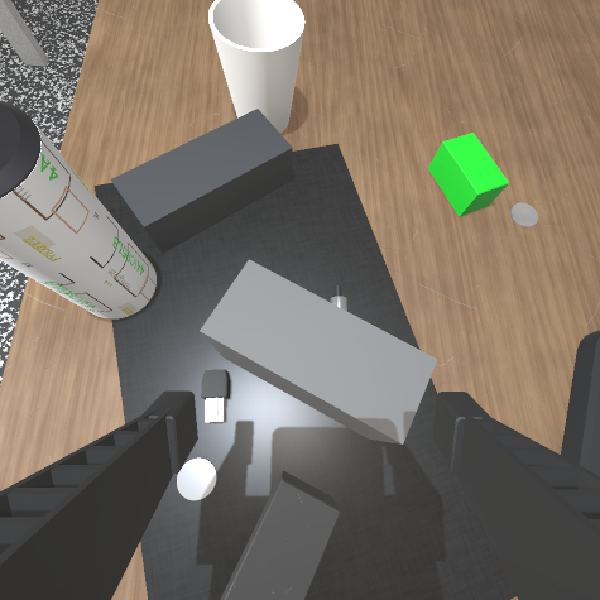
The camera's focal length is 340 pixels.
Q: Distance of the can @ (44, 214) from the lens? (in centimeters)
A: 14.4 cm
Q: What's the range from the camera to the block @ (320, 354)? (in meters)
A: 0.171 m
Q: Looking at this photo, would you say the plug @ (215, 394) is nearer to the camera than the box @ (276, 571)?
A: no
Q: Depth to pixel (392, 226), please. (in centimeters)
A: 28.6 cm
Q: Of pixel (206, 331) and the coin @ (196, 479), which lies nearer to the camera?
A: pixel (206, 331)
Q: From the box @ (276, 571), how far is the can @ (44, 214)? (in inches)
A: 7.7 in
